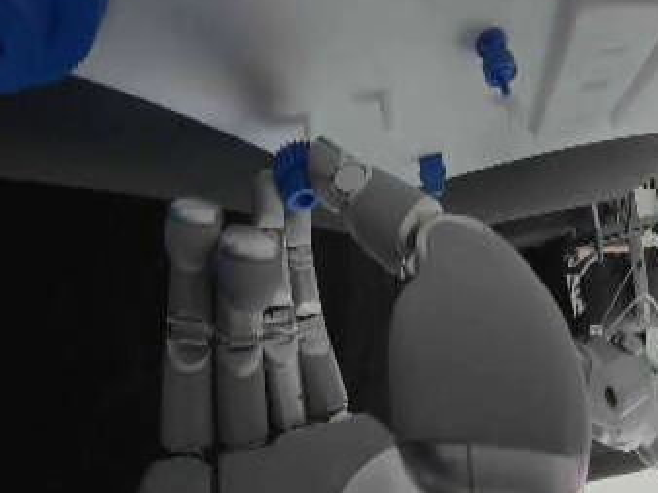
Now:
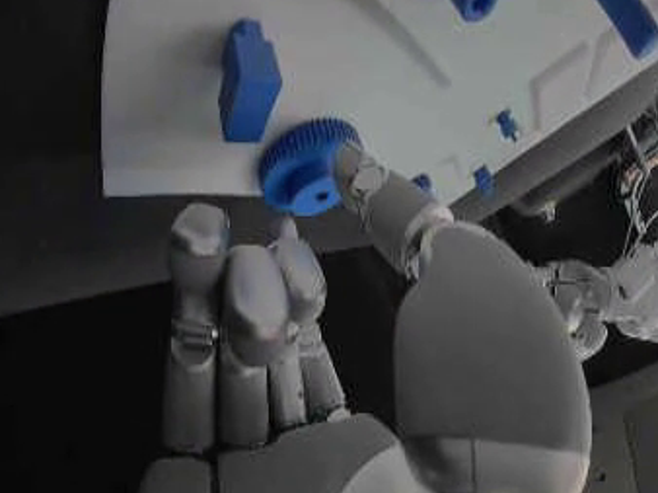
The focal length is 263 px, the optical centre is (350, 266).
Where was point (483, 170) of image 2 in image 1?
[435, 158]
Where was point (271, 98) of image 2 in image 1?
moved
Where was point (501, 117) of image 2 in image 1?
[488, 39]
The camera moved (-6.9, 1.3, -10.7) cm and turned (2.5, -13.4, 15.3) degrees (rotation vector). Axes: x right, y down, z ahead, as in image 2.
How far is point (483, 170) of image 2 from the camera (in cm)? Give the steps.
Same point in image 1: (435, 158)
Lens distortion: too large to triangulate
Estimated depth ~ 27.6 cm
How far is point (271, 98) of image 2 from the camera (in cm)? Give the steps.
Same point in image 1: it moved, so can't triangulate
Estimated depth ~ 6.5 cm
